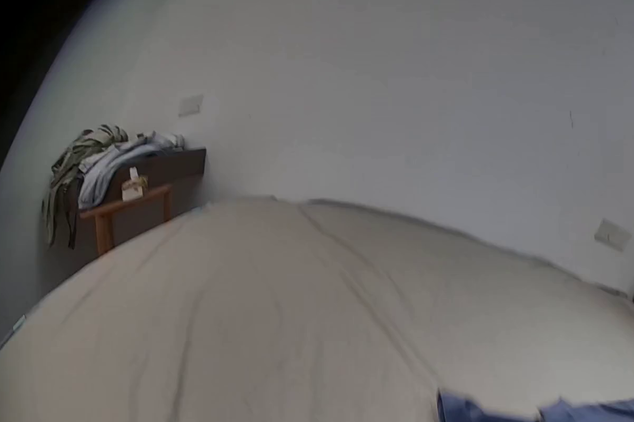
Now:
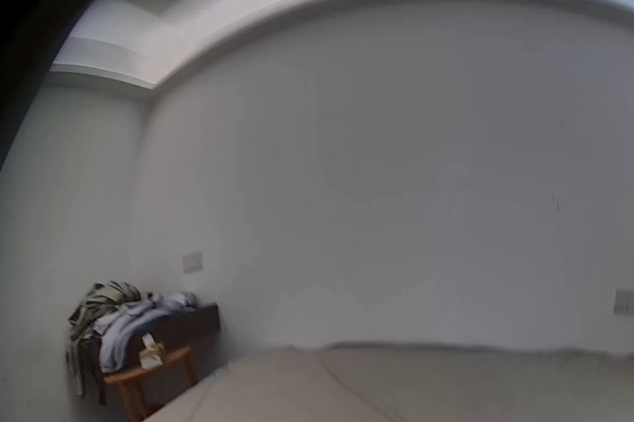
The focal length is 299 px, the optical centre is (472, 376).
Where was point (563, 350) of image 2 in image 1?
[536, 258]
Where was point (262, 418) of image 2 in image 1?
[237, 244]
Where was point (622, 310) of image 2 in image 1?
[603, 239]
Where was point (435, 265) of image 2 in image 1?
[438, 145]
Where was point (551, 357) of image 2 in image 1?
[523, 259]
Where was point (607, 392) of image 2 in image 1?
[569, 298]
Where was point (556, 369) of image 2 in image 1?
[526, 268]
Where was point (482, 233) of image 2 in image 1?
[491, 128]
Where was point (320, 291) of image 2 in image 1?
[316, 147]
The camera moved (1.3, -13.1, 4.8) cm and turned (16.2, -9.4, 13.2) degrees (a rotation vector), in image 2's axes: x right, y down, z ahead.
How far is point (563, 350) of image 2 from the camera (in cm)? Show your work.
Same point in image 1: (536, 258)
Lens distortion: too large to triangulate
Depth by eye ≈ 127.9 cm
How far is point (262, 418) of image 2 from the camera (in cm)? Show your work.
Same point in image 1: (237, 244)
Lens distortion: too large to triangulate
Depth by eye ≈ 64.9 cm
